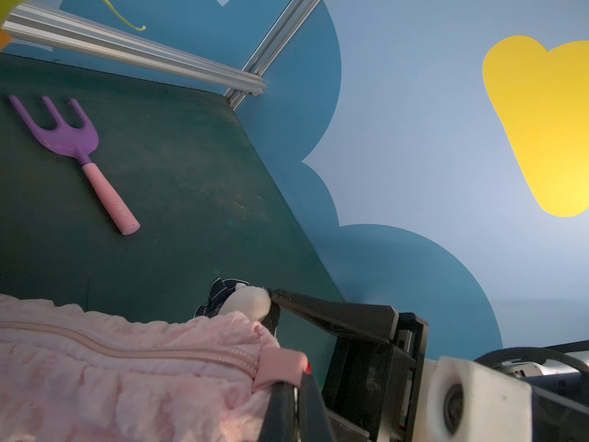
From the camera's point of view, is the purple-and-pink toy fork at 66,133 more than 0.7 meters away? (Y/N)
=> N
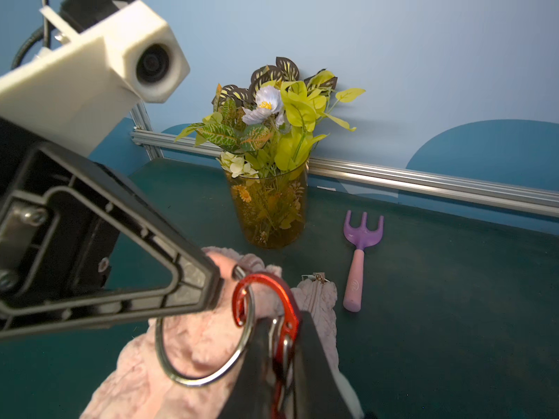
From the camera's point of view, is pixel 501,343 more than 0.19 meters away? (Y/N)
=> Y
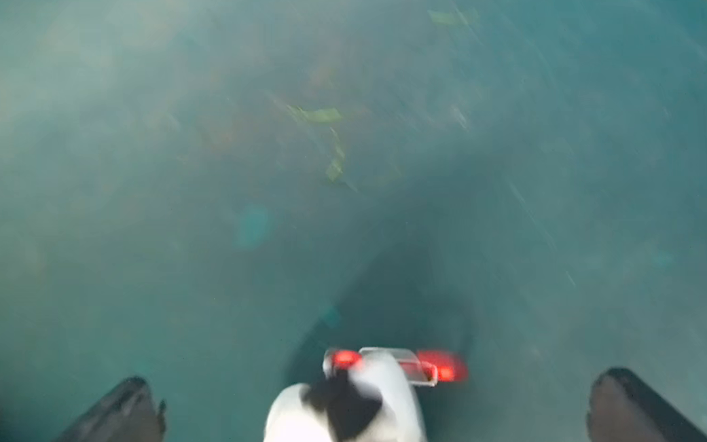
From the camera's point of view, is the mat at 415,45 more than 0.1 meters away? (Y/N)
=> Y
